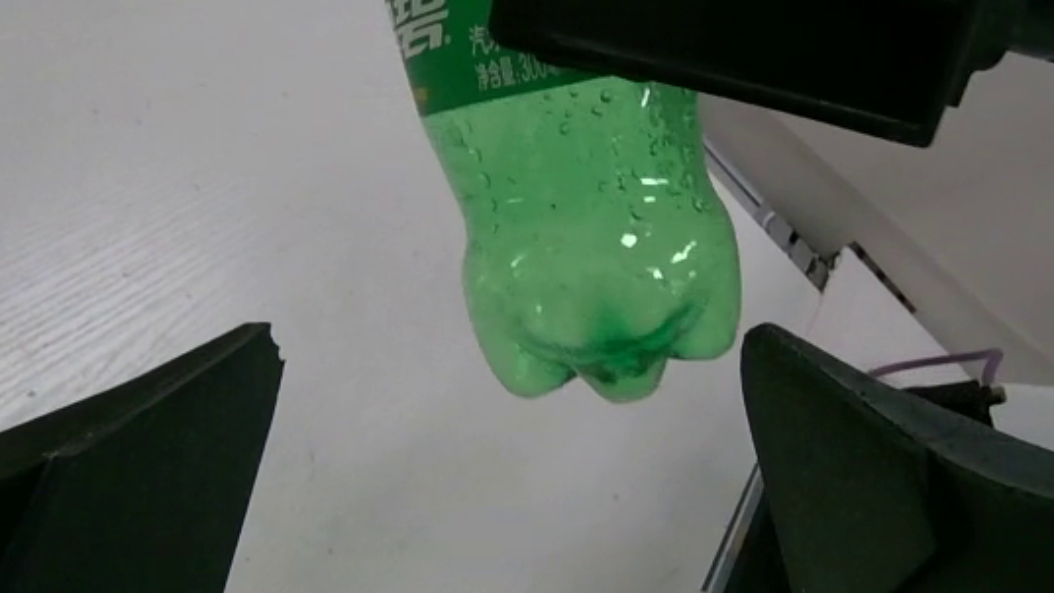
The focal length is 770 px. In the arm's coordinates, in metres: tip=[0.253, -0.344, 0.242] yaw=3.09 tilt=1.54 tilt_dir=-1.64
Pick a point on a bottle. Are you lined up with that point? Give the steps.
Bottle: at (599, 268)
Going straight down, the gripper lands at: (223, 587)
Gap right in the picture: about 0.013 m
Gap up in the picture: about 0.013 m
Picture right, in the arm's axes = (cos(yaw), sin(yaw)) = (cos(3.09), sin(3.09)) = (-0.999, 0.052)
Picture up, in the arm's axes = (-sin(yaw), cos(yaw)) = (-0.052, -0.999)
Move = gap right * picture right + gap up * picture up = 0.013 * (-0.999, 0.052) + 0.013 * (-0.052, -0.999) = (-0.014, -0.012) m
Target = tip + move = (0.253, -0.344) + (-0.014, -0.012) = (0.239, -0.356) m
Length of the move = sqrt((-0.014)^2 + (-0.012)^2) = 0.018 m
Lined up (within 0.02 m)? 0.018 < 0.02, so yes
